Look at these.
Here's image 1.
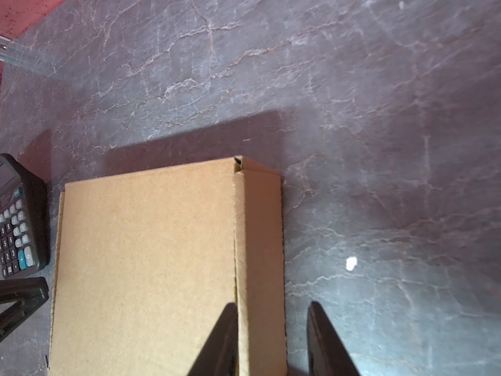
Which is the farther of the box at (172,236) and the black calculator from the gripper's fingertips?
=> the black calculator
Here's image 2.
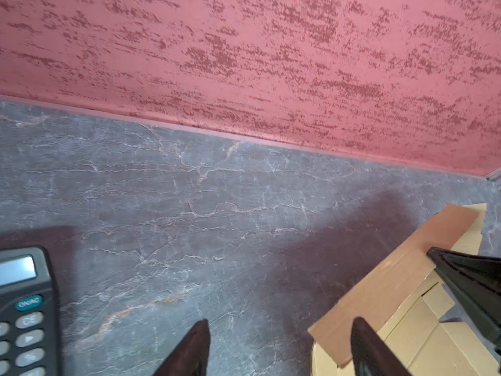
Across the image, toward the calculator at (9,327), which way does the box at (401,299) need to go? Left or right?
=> left
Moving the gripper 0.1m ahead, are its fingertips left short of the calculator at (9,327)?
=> nope
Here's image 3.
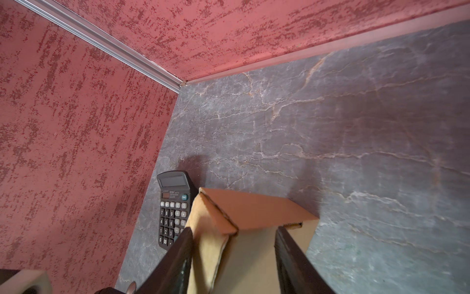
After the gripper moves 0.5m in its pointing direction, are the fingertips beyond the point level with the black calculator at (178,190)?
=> yep
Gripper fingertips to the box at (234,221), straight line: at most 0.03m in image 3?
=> yep
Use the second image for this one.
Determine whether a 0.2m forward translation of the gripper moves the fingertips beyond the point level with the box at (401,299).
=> yep
